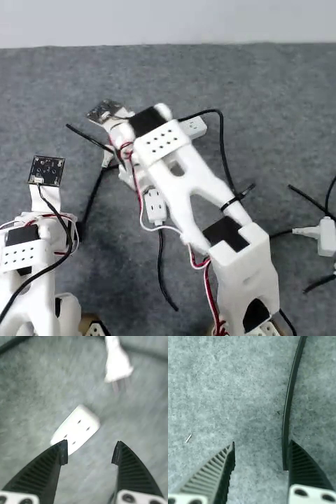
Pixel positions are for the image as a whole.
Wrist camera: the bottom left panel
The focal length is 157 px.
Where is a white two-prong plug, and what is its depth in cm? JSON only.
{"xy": [118, 366], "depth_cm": 15.2}
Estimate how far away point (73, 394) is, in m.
0.17
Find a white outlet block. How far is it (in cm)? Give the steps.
Position in the image: (76, 427)
Opposite edges: (63, 421), (86, 441)
Apparent size = √((86 - 63)² + (441 - 421)²) = 30 px
Actual size ≈ 3.4 cm
Depth = focal length · actual size / apparent size = 157 · 3.4 / 30 = 17.8 cm
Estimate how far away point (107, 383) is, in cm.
16.3
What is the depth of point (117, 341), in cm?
14.7
